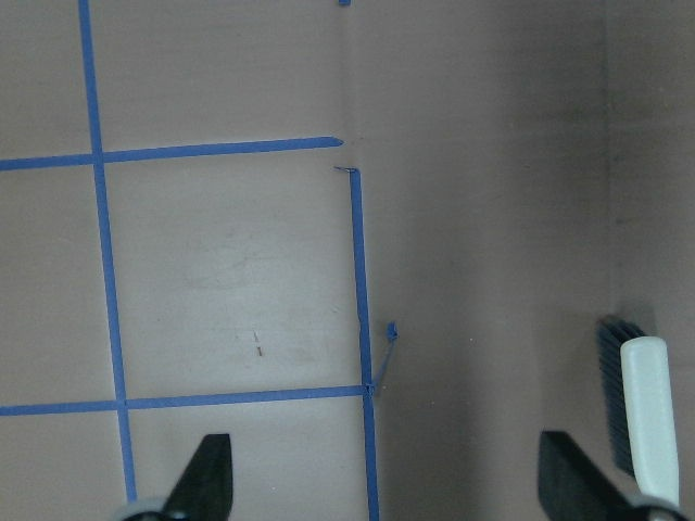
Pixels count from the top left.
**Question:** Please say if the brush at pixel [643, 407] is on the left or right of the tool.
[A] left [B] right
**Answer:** B

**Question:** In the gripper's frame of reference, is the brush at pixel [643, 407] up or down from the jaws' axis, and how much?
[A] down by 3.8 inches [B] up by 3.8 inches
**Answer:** A

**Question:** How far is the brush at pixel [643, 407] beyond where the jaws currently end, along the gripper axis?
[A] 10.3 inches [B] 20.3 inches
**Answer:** A

